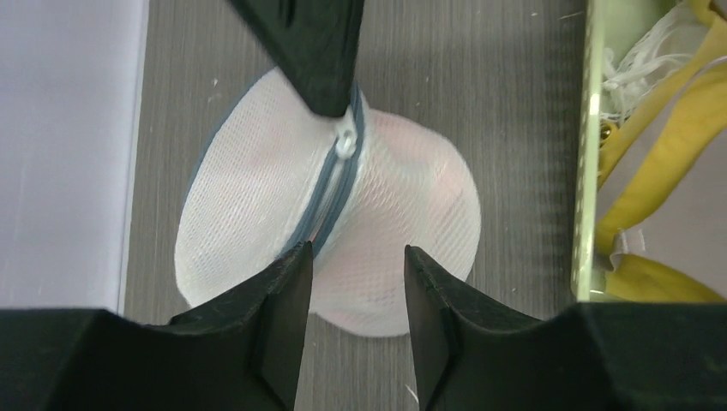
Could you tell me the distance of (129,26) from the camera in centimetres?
43.4

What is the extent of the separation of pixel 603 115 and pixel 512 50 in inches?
3.27

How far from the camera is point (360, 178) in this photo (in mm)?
153

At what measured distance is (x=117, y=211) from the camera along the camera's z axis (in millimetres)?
420

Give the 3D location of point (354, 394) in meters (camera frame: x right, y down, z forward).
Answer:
(-0.007, 0.155, 0.306)

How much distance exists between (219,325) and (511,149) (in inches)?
10.24

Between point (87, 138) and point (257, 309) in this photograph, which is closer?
point (257, 309)

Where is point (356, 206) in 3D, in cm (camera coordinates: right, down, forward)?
(-0.3, 0.0, 16.0)

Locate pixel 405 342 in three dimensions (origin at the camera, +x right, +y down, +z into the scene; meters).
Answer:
(0.034, 0.108, 0.295)

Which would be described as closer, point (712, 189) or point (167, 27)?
point (712, 189)

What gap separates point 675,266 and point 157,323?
445 mm

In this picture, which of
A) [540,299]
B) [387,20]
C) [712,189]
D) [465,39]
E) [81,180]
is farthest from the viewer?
[81,180]

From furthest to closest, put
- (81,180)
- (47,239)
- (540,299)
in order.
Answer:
(81,180)
(47,239)
(540,299)

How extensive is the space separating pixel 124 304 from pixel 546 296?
42.2 centimetres

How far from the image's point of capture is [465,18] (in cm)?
29.9

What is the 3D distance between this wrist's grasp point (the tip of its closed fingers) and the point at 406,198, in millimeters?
48

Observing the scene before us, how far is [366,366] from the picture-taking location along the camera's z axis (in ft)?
0.999

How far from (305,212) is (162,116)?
33.5 cm

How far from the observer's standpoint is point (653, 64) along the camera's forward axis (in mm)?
226

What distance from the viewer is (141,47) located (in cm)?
43.0

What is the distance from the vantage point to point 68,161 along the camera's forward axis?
14.91 inches

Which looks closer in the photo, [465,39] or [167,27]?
[465,39]

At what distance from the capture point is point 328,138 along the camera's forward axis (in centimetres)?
15.3

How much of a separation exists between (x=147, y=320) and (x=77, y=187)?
158mm

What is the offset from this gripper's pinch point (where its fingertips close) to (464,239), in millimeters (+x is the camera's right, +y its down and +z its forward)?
(66, 2, 83)

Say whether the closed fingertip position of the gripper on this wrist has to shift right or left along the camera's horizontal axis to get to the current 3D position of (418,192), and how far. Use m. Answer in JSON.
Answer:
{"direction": "right", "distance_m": 0.032}

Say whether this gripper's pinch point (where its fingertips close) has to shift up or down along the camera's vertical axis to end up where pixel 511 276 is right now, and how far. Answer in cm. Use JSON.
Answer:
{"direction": "down", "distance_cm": 3.3}
